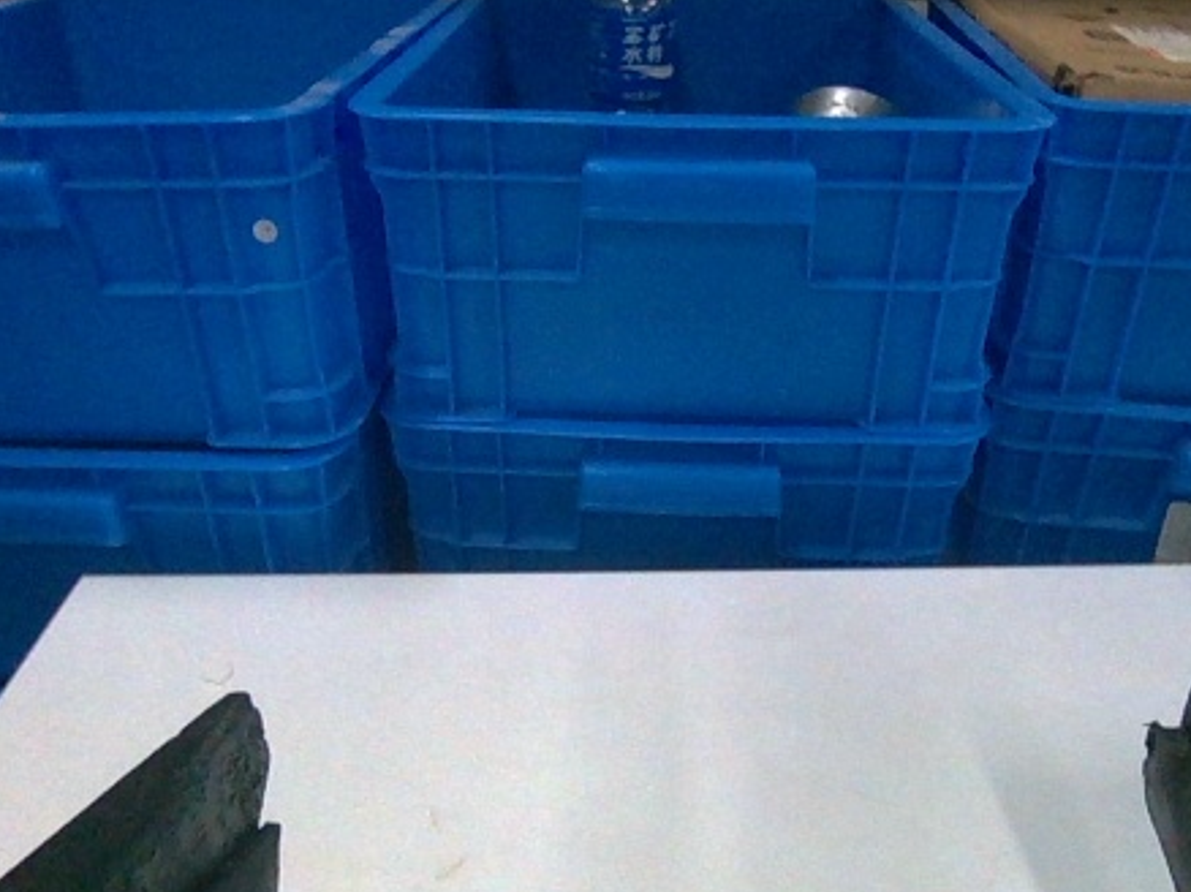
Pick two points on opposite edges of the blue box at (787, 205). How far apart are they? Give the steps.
Actual span ≈ 29.0 cm
Edge pixels: (384, 205), (1015, 205)
Span in the image = 1015 − 384 = 631 px
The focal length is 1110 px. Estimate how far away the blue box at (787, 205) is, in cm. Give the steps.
Depth = focal length × actual span / span in the image = 1110 × 29.0 / 631 = 51.0 cm
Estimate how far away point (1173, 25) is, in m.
0.742
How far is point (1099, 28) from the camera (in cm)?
71.8
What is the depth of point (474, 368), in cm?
55.2
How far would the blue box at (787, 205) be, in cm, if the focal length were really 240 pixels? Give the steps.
Depth = focal length × actual span / span in the image = 240 × 29.0 / 631 = 11.0 cm
